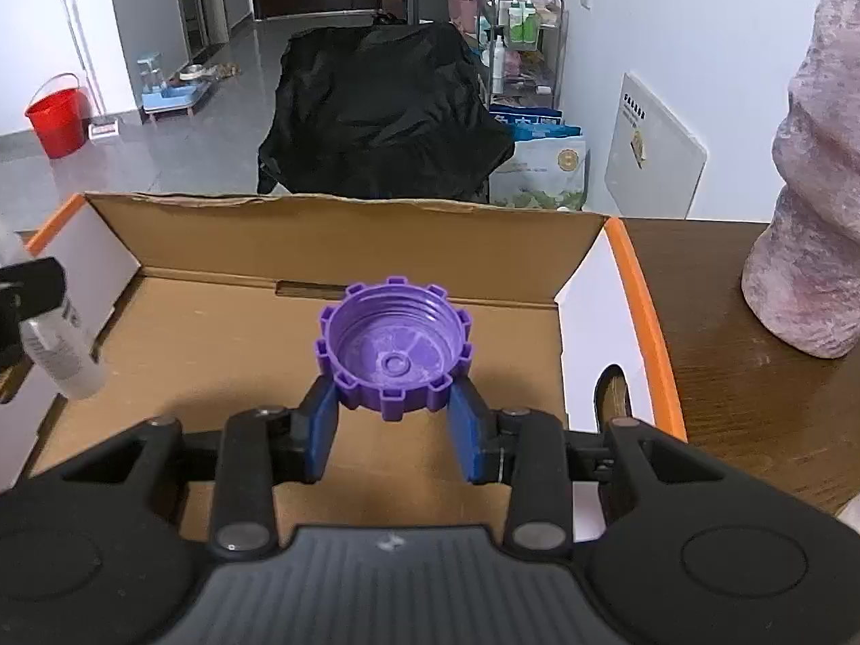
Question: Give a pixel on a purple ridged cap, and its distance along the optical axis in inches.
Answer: 392,350, 6.5 inches

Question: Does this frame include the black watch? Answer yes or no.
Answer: no

